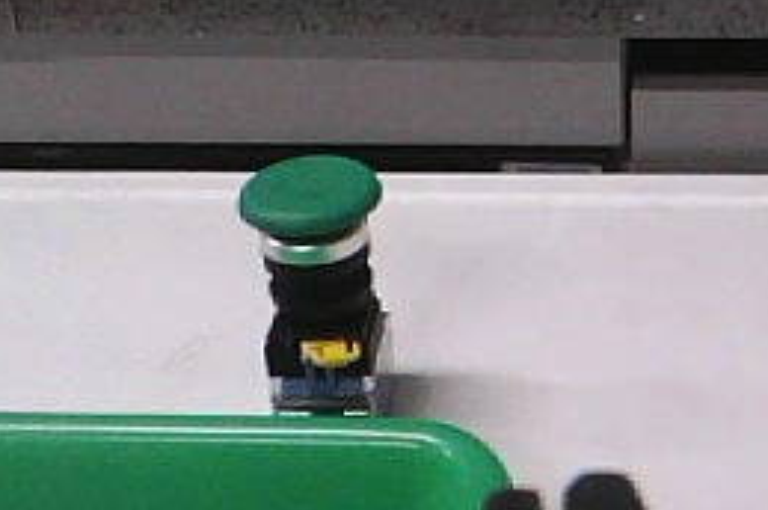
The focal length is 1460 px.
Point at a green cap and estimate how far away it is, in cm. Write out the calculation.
Position in the image: (312, 197)
Edge pixels: (238, 204), (380, 192)
Size in pixels = sqrt((380 - 238)^2 + (204 - 192)^2) = 143 px
Real size ≈ 3.8 cm
Depth = focal length * real size / size in pixels = 1460 * 3.8 / 143 = 38.8 cm
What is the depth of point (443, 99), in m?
0.558
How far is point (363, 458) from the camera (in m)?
0.376
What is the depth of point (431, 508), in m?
0.373
